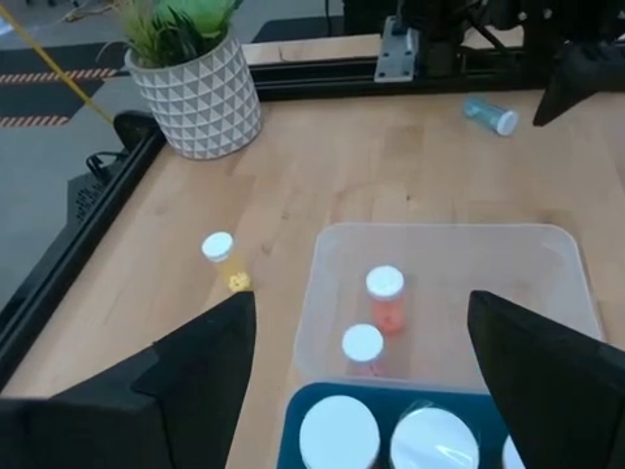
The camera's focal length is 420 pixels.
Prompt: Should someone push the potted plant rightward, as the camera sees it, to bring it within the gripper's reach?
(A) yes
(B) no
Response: A

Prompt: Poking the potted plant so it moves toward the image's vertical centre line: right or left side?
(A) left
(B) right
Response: A

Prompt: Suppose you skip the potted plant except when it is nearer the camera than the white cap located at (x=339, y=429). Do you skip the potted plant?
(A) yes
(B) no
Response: A

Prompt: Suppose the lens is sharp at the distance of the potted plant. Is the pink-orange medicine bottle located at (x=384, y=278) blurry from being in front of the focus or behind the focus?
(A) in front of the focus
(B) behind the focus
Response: A

